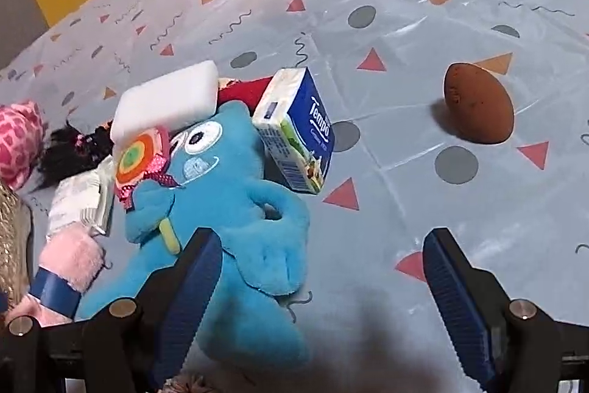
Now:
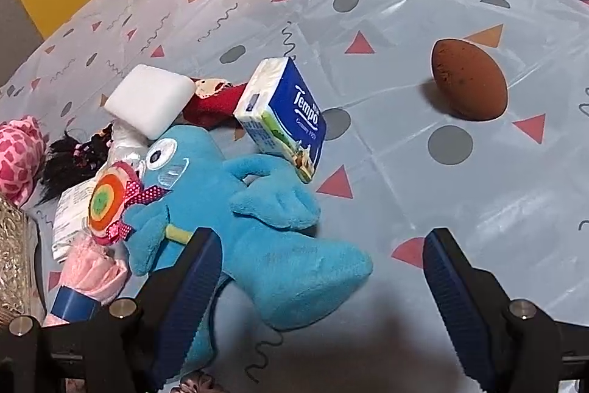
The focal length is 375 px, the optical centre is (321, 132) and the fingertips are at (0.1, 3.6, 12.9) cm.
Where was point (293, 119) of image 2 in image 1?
[308, 129]
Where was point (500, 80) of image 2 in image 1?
[509, 106]
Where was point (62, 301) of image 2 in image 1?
[39, 283]
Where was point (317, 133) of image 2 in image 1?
[327, 145]
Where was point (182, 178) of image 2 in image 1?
[204, 175]
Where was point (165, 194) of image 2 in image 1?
[177, 187]
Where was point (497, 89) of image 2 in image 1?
[505, 115]
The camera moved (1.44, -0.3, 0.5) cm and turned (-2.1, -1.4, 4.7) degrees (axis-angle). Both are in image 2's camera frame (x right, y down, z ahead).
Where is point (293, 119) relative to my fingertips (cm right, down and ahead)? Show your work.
Match in image 1: (308, 129)
Lens distortion: small
With the camera's turn undone = (308, 129) rotated by (2.1, 1.4, -4.7) degrees = (316, 116)
Parallax in x = 316 - 293 = 23 px
Pixels from centre = 316 - 321 = -5 px
Depth = (focal length * move right - pixels from centre * move ahead) / parallax = (375 * 1.44 - (-5) * 0.5) / 23 = (540 - (-2.5)) / 23 = 542.5 / 23 = 23.6 cm
Right of the camera = (x - centre x) * depth / focal length = (293 - 321) * 23.6 / 375 = -1.8 cm
Down from the camera = (y - centre y) * depth / focal length = (119 - 132) * 23.6 / 375 = -0.8 cm
From the fingertips = (right, down, depth) - fingertips = (-1.8, -0.8, 23.6) - (0.1, 3.6, 12.9) = (-1.9, -4.4, 10.7) cm
Between the fingers? no
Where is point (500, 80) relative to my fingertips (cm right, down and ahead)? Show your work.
Match in image 1: (509, 106)
Lens distortion: too large to triangulate
Depth: about 23.4 cm
Right of the camera: about 12.3 cm
Down from the camera: about -3.6 cm
From the fingertips = (right, down, depth) - fingertips = (12.3, -3.6, 23.4) - (0.1, 3.6, 12.9) = (12.2, -7.2, 10.5) cm
Between the fingers? no
